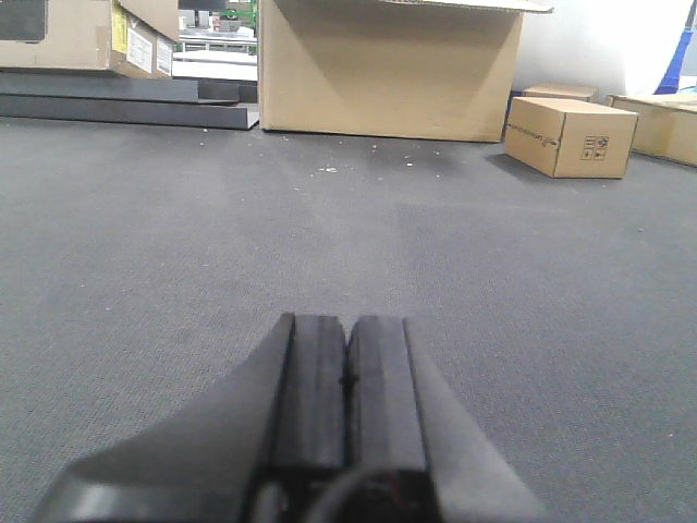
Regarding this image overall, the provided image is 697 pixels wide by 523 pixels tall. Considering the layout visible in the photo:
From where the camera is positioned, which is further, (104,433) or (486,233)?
(486,233)

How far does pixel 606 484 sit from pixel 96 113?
93.7cm

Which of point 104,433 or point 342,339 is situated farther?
point 104,433

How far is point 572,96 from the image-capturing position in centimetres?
95.7

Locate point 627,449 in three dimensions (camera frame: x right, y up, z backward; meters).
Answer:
(0.156, -0.113, -0.291)

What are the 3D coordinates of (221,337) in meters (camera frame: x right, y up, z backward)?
(-0.076, -0.067, -0.362)

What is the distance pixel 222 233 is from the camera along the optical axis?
530 mm

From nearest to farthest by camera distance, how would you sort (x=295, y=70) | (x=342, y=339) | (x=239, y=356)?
(x=342, y=339) < (x=239, y=356) < (x=295, y=70)

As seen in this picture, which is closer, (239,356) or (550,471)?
(550,471)

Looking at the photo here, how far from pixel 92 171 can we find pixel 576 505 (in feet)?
2.11

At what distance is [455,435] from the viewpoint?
0.08 metres

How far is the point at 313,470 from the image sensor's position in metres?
0.08

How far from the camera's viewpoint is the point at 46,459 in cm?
25.9

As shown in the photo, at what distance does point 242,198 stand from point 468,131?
1.692ft

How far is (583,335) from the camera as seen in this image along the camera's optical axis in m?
0.40

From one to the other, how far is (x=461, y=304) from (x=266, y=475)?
14.66 inches

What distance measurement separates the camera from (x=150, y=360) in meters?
0.34

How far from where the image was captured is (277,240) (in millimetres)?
520

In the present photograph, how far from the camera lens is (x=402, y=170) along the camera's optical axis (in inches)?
30.76

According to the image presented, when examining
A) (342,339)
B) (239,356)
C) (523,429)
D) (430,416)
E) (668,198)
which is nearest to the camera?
(430,416)

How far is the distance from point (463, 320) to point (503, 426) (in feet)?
0.37

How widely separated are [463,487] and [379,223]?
20.28 inches

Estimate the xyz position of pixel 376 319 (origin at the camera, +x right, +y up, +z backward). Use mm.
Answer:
(8, -17, -110)
